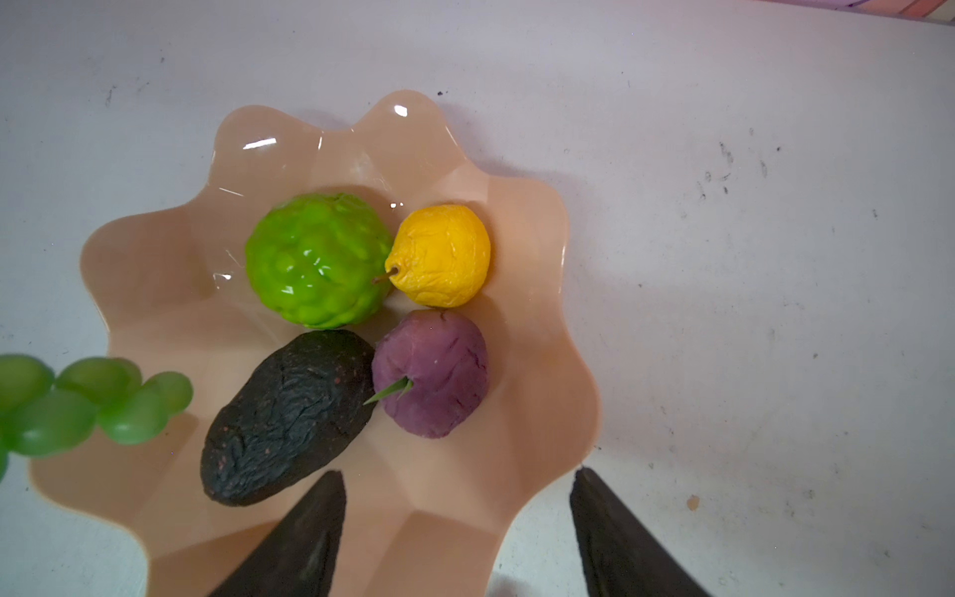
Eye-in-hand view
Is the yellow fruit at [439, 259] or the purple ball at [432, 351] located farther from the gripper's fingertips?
yellow fruit
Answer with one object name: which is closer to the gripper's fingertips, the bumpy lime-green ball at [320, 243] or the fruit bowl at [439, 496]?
fruit bowl
